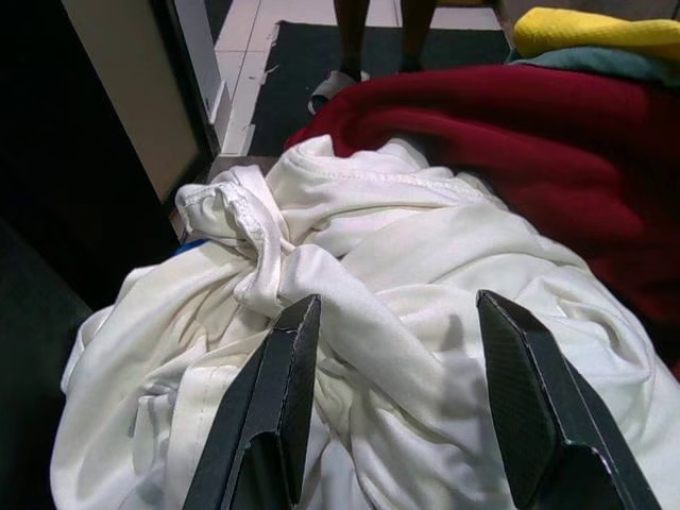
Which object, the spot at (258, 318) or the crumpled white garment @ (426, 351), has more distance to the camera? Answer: The spot at (258, 318).
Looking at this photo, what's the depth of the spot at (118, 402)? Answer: 17.3 centimetres.
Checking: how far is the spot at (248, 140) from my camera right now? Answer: 113.9 centimetres.
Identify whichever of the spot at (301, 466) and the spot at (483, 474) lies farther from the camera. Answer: The spot at (483, 474).
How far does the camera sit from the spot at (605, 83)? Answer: 15.8 centimetres.
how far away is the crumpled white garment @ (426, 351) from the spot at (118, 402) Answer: 12.8 centimetres.
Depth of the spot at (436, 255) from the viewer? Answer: 14.9 centimetres.
